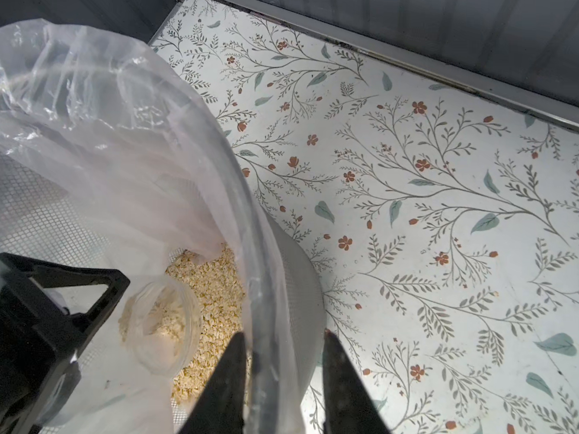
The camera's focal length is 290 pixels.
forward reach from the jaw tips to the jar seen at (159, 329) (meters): 0.166
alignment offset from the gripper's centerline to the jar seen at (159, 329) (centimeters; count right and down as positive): (-15.0, 20.0)
